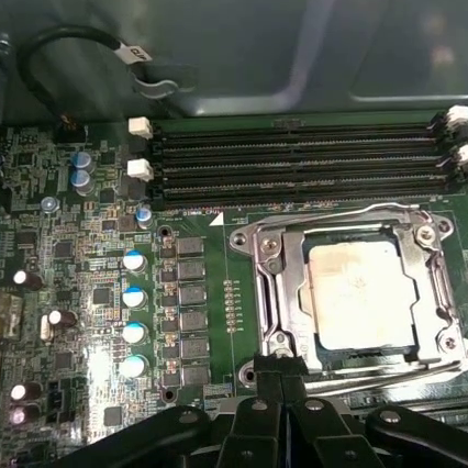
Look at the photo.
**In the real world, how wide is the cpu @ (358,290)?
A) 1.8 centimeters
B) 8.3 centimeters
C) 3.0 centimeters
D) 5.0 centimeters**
D

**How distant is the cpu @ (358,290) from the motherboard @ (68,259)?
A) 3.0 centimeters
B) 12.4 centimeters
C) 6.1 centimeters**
B

